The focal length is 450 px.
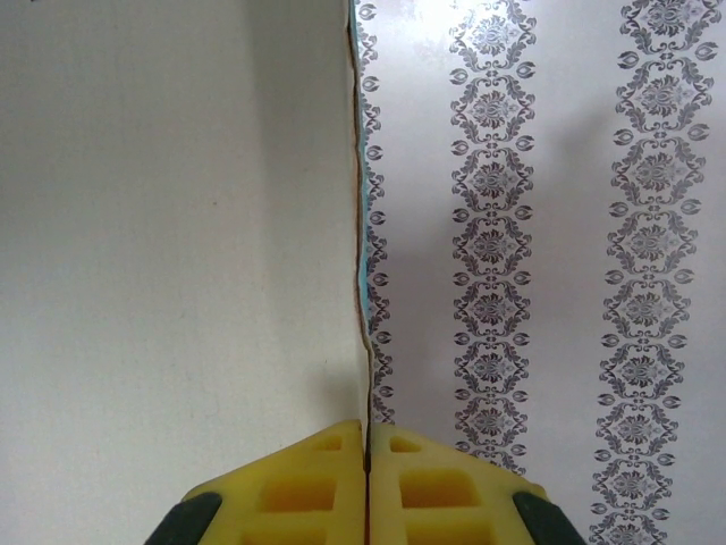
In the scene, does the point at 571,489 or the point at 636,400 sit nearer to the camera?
the point at 636,400

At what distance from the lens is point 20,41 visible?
18.1 centimetres

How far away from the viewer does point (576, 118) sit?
37.5cm

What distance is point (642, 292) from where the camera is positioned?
1.297 feet

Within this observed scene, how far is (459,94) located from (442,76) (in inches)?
0.85

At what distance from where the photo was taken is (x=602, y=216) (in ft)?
1.273

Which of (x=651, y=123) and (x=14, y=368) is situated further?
(x=651, y=123)

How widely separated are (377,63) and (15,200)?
12.11 inches

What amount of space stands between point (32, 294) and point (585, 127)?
1.317 feet

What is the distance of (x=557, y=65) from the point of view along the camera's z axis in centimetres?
36.9

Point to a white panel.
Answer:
(170,227)

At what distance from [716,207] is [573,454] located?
26.0 cm

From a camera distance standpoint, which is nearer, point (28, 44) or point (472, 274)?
point (28, 44)

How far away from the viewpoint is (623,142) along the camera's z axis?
1.222 ft

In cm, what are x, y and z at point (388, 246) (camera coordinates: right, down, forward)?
(2.4, -2.9, 42.8)

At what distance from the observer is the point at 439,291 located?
1.408 feet

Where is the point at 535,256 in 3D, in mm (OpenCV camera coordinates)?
(157, -19, 406)

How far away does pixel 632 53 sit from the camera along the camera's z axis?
0.357m
